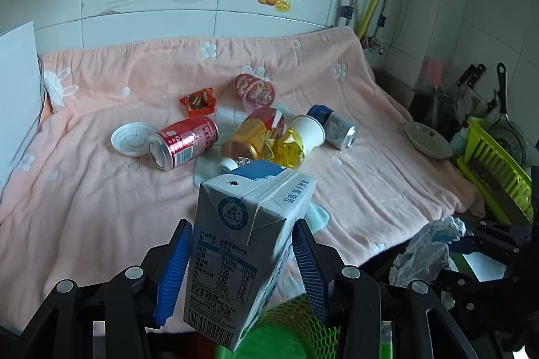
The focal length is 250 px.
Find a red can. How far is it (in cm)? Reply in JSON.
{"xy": [188, 138], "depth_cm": 37.3}
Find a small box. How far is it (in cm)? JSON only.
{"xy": [248, 210], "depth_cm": 9.9}
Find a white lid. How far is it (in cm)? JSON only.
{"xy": [131, 138], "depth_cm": 43.1}
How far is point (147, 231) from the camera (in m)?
0.294
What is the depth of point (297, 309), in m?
0.399
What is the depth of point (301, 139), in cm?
42.6
